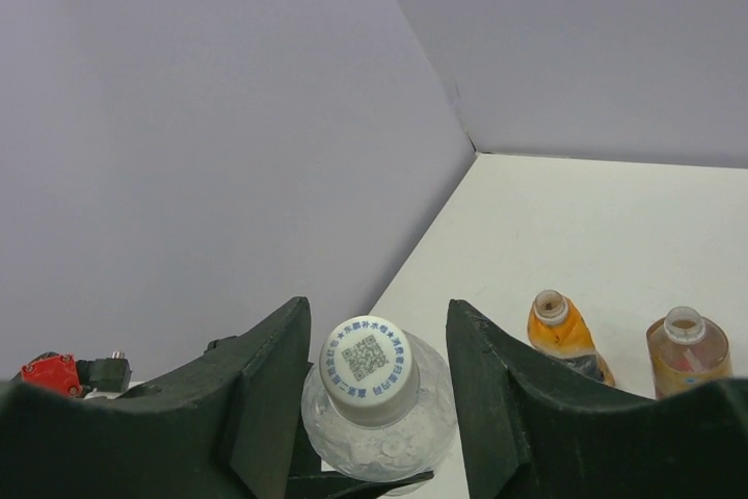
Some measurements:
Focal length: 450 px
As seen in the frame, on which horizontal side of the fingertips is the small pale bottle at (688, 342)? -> right
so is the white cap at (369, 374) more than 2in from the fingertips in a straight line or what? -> no
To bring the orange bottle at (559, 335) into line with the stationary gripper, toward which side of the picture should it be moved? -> left
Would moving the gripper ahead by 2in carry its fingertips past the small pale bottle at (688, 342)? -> no
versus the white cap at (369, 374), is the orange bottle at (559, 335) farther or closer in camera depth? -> farther
